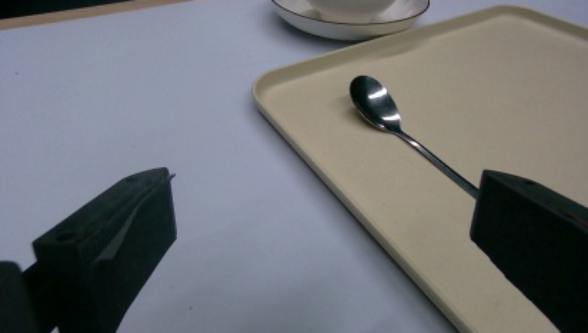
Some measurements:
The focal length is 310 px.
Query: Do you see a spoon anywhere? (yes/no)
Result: yes
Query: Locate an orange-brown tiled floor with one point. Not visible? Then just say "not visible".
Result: not visible
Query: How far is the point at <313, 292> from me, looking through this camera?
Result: about 0.150 m
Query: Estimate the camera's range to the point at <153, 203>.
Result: about 0.077 m
